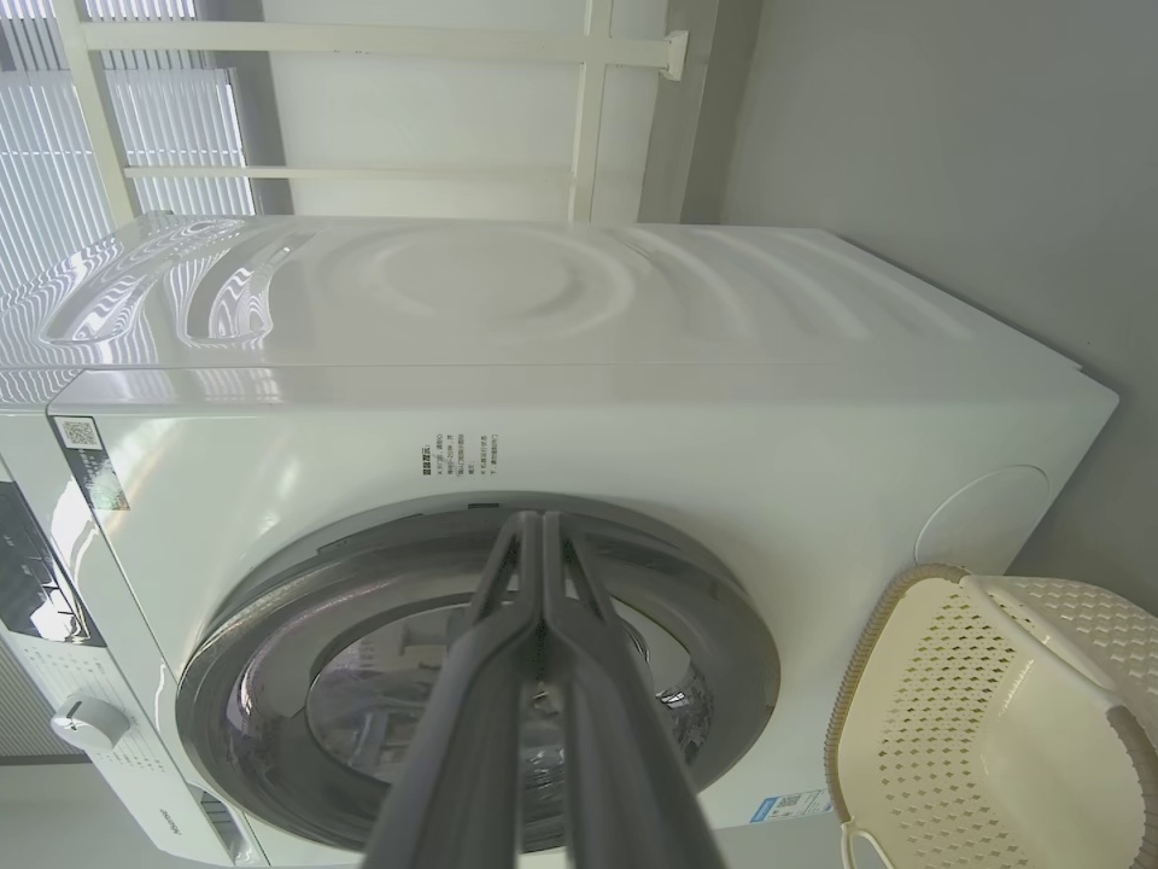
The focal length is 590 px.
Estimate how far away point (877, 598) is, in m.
0.458
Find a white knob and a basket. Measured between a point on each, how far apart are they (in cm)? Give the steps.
White knob: pixel (88, 722), depth: about 45.3 cm
Basket: pixel (1053, 744), depth: about 44.2 cm
Gap in the image plane: about 76.3 cm
Depth gap = 45.3 - 44.2 = 1.1 cm
Straight-line distance = sqrt(gap in the image plane^2 + depth gap^2) = sqrt(76.3^2 + 1.1^2) = 76.3 cm
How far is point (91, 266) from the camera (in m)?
0.482
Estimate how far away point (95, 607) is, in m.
0.393
